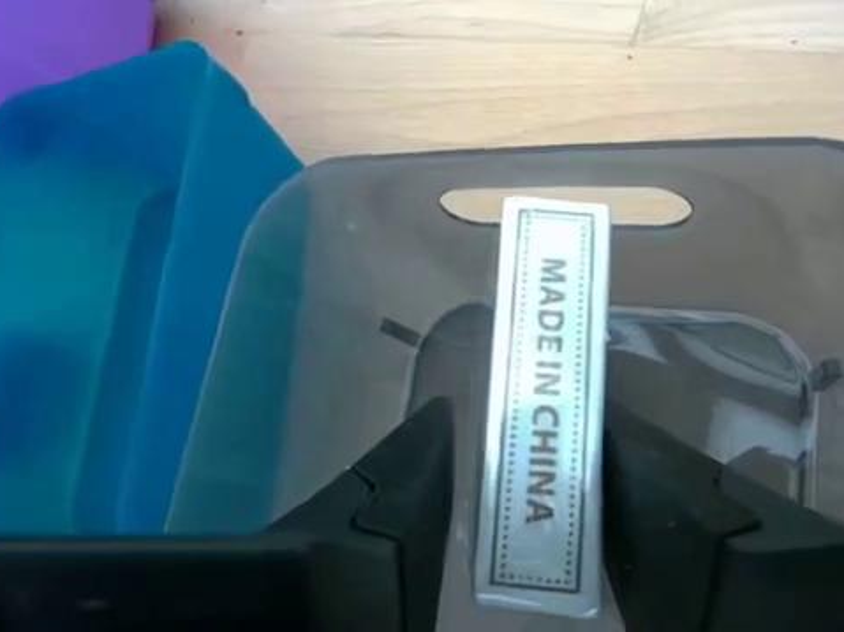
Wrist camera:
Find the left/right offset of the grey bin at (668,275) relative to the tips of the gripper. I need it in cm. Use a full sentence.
The sideways correction needed to align the end effector with the grey bin at (668,275) is 4.4 cm right.
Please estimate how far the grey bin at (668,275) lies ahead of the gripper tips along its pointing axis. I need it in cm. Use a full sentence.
The fingertips would draw even with the grey bin at (668,275) after a forward move of 4.8 cm.
